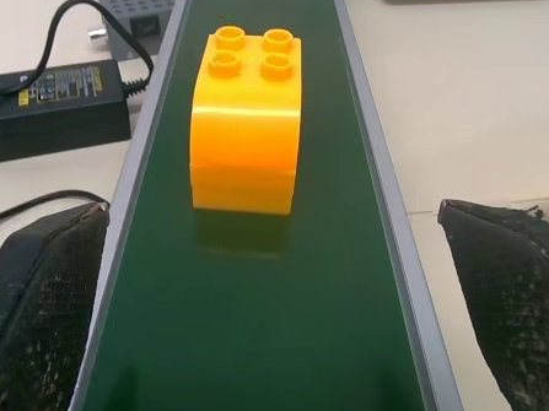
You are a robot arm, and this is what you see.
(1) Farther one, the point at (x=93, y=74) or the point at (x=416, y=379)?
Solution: That's the point at (x=93, y=74).
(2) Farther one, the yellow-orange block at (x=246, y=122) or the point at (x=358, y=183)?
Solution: That's the point at (x=358, y=183).
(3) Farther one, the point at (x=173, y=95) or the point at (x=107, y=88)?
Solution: That's the point at (x=107, y=88).
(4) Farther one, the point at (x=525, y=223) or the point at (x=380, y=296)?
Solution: That's the point at (x=380, y=296).
